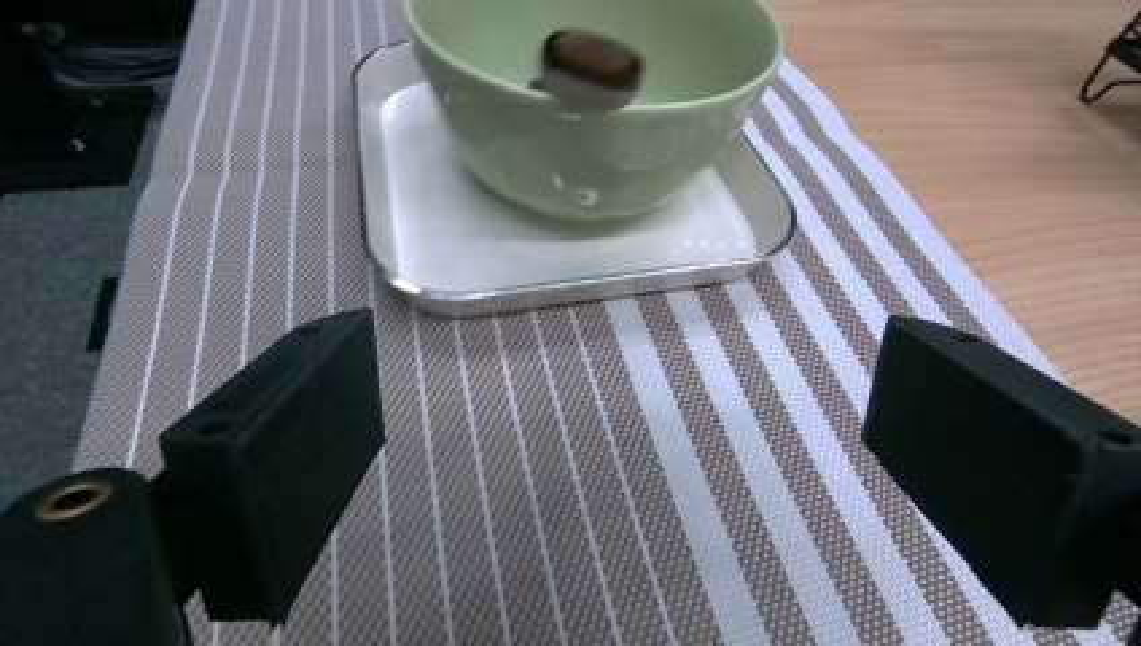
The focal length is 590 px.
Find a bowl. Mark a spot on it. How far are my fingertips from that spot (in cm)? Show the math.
Where the fingertips would meet: at (620, 362), depth ≈ 11.4 cm
Bowl: at (587, 165), depth ≈ 17.3 cm
Ahead = object depth - fingertip depth = 17.3 - 11.4 = 5.9 cm
Right of the fingertips ≈ -0.4 cm
Down from the fingertips ≈ -5.4 cm
Distance = √(ahead² + right² + down²) = √(5.9² + (-0.4)² + (-5.4)²) = 8.0 cm
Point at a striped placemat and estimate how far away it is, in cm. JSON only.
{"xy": [628, 491], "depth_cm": 16.1}
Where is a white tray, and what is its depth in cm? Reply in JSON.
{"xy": [477, 257], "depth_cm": 20.5}
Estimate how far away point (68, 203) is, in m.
1.00
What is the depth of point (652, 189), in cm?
19.1
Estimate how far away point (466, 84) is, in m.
0.16
